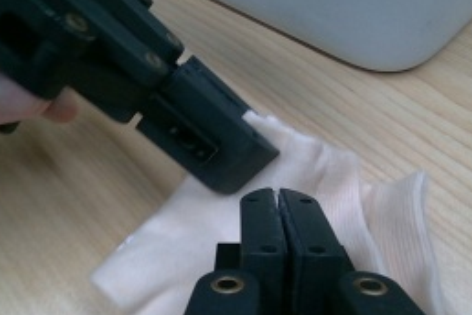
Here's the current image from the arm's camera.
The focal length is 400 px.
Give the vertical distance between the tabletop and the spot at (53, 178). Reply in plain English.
The spot at (53, 178) is 0.000 metres above the tabletop.
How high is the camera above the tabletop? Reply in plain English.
The camera is 0.131 metres above the tabletop.
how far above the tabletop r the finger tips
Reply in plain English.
To bring its tips level with the tabletop, the hand must descend 0.032 metres.
